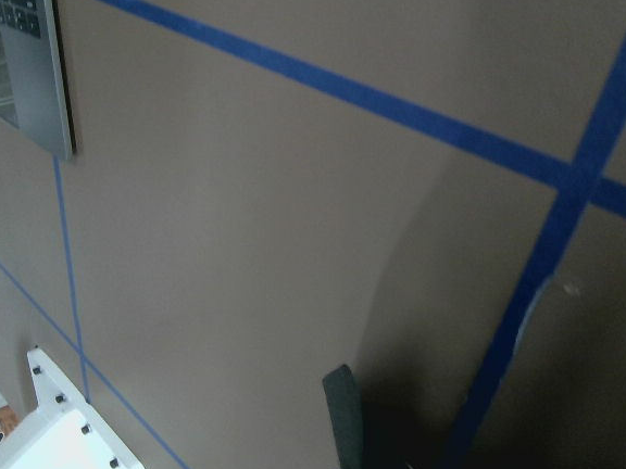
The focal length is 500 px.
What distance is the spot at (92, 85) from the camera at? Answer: Roughly 35.6 cm.
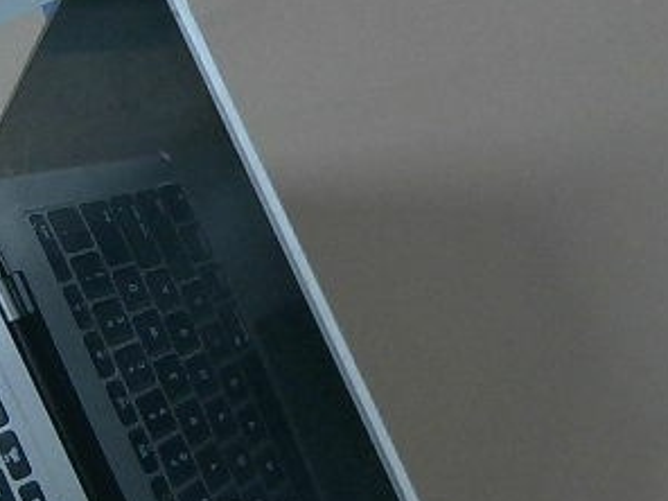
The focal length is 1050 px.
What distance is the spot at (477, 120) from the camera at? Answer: Roughly 37.2 cm.
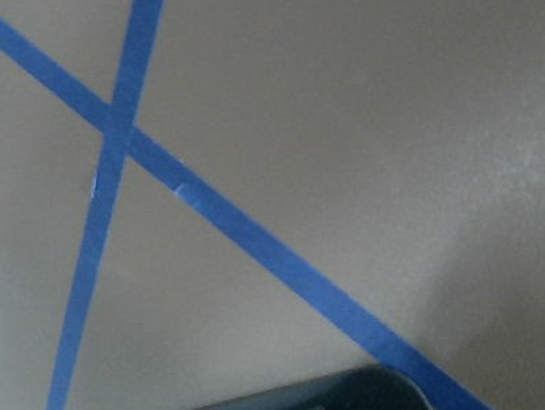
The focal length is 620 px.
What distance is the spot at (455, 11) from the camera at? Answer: Roughly 11.9 cm.
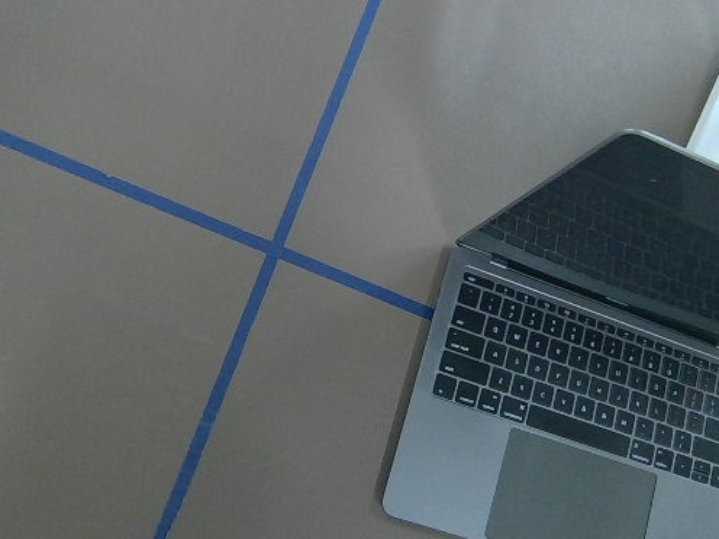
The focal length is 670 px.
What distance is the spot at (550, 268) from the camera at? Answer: Roughly 54.6 cm.
